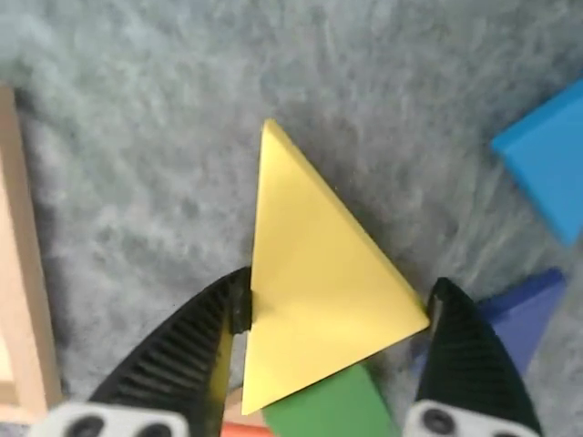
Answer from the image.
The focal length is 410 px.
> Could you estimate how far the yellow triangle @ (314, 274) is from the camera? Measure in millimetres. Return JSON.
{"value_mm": 107}
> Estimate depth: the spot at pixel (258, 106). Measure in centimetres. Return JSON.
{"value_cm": 9.8}
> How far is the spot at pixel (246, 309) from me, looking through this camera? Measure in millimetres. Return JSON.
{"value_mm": 111}
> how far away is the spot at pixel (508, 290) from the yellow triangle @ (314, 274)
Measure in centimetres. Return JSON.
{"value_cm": 5.8}
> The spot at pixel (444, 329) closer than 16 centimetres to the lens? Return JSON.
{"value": true}
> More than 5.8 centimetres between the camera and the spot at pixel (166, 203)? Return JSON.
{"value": true}
